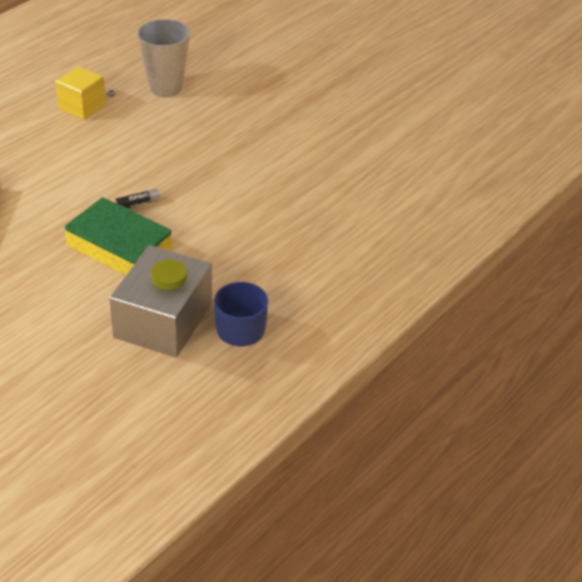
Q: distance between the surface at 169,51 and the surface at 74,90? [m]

0.125

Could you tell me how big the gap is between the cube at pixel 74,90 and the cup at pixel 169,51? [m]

0.055

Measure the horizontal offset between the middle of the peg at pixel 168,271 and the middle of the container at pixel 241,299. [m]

0.072

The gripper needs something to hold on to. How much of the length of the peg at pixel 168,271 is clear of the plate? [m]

0.009

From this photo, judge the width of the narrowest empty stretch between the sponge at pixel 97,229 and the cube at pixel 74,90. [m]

0.192

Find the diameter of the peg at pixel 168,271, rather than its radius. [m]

0.035

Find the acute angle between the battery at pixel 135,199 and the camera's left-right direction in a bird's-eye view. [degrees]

24

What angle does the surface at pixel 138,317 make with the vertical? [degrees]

0

